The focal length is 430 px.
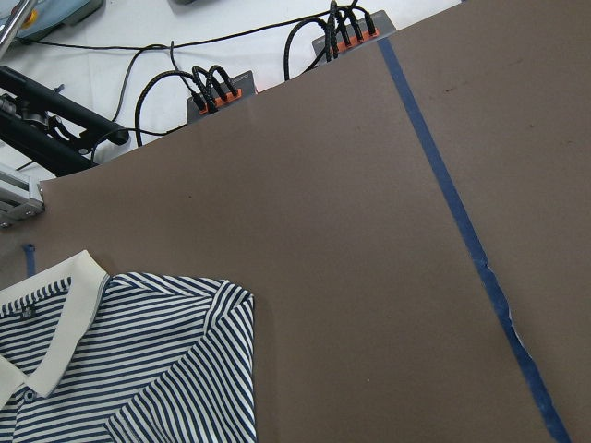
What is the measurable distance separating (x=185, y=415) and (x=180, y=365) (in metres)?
0.039

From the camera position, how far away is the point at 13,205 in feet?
1.402

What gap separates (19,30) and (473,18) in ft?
2.243

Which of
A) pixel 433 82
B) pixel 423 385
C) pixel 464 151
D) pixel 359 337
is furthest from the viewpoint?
pixel 433 82

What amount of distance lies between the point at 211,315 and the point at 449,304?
185mm

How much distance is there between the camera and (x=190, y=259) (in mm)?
383

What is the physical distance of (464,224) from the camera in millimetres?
323

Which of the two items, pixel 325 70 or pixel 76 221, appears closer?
pixel 325 70

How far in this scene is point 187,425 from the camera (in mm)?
333

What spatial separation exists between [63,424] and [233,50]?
0.476 metres

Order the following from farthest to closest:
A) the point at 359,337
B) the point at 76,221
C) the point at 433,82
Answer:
the point at 76,221
the point at 433,82
the point at 359,337

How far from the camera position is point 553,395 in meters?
0.273

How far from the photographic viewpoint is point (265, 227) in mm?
371

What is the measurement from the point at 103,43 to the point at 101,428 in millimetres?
565

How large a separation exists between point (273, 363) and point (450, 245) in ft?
0.535

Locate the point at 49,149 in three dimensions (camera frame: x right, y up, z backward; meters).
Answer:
(-0.284, 0.082, -0.489)

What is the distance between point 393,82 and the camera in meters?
0.378

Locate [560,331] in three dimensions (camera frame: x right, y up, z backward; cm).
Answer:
(17.5, -7.4, -28.3)

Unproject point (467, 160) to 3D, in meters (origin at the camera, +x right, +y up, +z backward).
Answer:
(0.135, 0.047, -0.337)

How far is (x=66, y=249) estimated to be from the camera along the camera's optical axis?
16.79 inches

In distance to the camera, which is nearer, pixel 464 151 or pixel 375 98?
pixel 464 151

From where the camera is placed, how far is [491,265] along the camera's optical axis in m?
0.308

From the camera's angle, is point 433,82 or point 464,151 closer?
point 464,151
